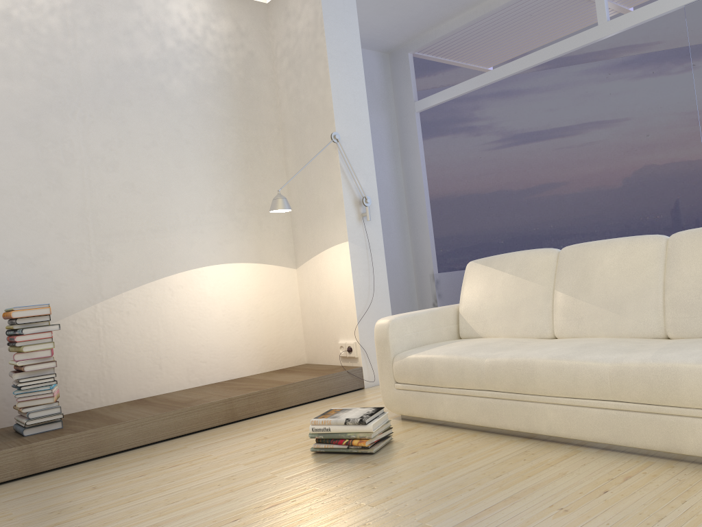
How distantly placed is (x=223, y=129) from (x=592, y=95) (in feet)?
25.2

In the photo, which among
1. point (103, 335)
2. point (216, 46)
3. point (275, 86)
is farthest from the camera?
point (275, 86)

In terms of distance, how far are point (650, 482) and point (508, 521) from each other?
0.56 m

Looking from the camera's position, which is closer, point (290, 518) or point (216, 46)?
point (290, 518)

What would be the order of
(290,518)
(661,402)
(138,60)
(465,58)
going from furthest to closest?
(465,58) → (138,60) → (661,402) → (290,518)

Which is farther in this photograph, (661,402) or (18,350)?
(18,350)

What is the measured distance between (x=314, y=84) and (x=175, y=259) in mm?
1687

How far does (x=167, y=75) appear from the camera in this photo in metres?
4.46

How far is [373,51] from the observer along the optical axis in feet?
24.6

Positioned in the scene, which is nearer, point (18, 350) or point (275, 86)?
point (18, 350)

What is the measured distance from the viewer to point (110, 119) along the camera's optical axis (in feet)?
13.7

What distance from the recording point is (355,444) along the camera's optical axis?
2.77m

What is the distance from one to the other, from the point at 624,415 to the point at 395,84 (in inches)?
235

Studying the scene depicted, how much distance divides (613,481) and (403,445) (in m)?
1.00

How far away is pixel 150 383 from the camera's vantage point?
4.17 metres

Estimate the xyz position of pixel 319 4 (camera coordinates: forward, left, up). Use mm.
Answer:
(4549, 233, 1936)

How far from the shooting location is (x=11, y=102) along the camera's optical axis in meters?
3.78

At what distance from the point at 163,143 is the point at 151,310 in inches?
47.4

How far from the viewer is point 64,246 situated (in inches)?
154

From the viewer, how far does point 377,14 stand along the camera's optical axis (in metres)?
6.46

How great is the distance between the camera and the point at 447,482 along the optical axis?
2.28m

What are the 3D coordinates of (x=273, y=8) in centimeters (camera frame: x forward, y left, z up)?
(502, 64, 210)

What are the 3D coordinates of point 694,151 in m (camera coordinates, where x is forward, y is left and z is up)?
(9.93, -5.60, 1.82)
